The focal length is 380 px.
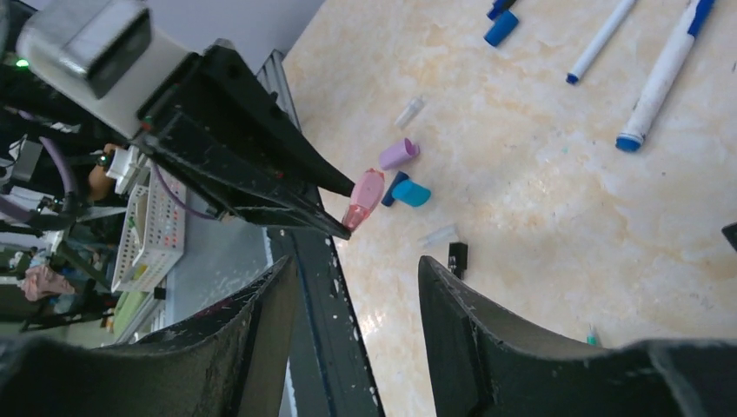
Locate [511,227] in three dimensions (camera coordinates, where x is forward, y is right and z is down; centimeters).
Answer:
(30.7, 11.7, 1.3)

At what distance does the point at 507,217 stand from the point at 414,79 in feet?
0.71

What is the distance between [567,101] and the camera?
0.991 ft

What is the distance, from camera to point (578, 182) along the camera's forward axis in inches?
10.99

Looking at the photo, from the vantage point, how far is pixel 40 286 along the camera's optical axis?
276.0 cm

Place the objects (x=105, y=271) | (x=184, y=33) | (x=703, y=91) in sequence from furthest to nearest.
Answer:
(x=105, y=271) → (x=184, y=33) → (x=703, y=91)

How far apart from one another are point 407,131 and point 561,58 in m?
0.17

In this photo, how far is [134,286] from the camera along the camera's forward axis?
84.8cm

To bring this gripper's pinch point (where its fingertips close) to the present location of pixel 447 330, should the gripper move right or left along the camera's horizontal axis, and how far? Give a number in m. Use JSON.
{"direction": "right", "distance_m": 0.025}

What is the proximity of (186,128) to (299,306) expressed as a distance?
32.5 cm

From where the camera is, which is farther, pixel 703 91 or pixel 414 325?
pixel 414 325

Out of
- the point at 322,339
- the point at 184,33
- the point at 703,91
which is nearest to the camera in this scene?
the point at 703,91

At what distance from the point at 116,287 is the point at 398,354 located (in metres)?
0.77

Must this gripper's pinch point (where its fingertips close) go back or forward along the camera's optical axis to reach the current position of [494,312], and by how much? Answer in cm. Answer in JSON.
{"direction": "back", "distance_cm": 5.9}

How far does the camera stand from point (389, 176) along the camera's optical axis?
0.43 metres

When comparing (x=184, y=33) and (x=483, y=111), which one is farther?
(x=184, y=33)

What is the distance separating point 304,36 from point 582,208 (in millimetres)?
603

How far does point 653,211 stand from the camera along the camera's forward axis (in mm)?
241

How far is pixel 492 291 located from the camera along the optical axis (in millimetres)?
305

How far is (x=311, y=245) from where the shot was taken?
0.49 meters

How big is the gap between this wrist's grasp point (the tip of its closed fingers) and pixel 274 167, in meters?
0.14

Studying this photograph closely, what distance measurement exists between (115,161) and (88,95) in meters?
1.42

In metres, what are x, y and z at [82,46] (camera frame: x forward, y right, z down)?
(0.148, -0.114, -0.065)

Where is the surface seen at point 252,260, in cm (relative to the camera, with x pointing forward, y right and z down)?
(59.3, -18.4, 7.7)

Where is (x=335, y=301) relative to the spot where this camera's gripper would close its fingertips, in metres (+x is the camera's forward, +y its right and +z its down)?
(0.284, -0.034, 0.084)

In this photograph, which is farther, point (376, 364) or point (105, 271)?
point (105, 271)

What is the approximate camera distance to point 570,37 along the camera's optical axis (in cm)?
31.5
